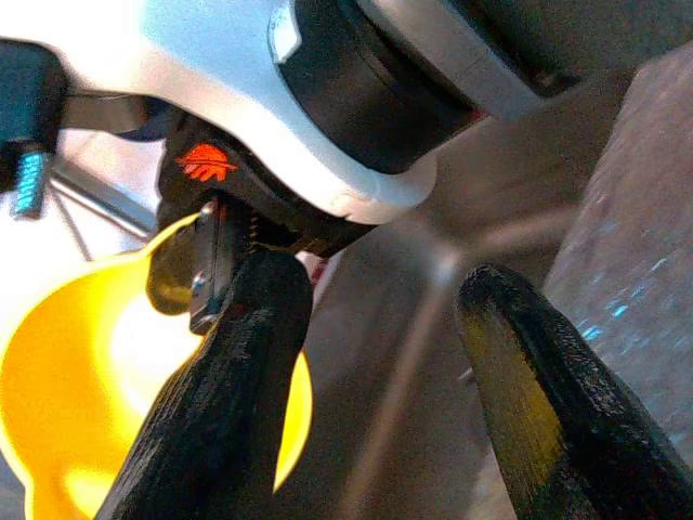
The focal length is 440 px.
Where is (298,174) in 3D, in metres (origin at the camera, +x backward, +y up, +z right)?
(-0.098, 0.019, -0.012)

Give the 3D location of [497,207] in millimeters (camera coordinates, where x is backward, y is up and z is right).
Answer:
(-459, 53, 154)

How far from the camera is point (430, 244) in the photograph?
0.519 m

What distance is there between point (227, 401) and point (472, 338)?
0.056 meters

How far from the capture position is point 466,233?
506 millimetres

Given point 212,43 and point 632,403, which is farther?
point 212,43

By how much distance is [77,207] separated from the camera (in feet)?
1.467

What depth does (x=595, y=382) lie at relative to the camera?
63mm

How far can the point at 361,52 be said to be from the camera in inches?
3.25

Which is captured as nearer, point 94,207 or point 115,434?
point 115,434

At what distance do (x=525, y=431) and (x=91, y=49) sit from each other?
10.0 cm

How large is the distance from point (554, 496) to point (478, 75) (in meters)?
0.067

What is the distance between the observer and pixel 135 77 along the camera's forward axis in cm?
8.1

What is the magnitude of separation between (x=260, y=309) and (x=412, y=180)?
0.056 metres

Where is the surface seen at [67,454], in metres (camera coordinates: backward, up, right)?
(-0.159, -0.072, -0.104)

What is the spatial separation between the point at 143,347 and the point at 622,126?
208 millimetres

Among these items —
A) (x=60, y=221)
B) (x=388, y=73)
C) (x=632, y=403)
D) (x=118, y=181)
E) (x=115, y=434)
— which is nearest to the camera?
(x=632, y=403)

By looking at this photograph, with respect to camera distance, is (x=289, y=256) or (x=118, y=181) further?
(x=118, y=181)

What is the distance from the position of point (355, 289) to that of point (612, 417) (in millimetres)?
426

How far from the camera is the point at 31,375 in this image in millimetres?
153

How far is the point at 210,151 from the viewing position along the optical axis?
0.108 m

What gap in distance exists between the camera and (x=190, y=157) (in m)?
0.114

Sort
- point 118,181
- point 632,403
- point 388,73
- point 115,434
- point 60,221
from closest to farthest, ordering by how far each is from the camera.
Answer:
point 632,403 → point 388,73 → point 115,434 → point 60,221 → point 118,181
